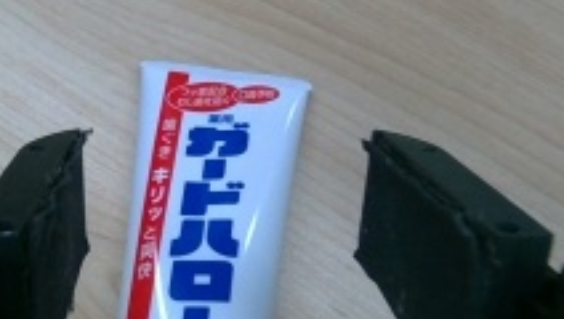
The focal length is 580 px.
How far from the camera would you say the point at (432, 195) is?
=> approx. 8.6 centimetres
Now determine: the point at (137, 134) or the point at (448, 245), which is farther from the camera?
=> the point at (137, 134)
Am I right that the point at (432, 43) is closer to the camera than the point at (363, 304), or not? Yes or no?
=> no
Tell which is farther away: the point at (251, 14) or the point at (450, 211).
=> the point at (251, 14)
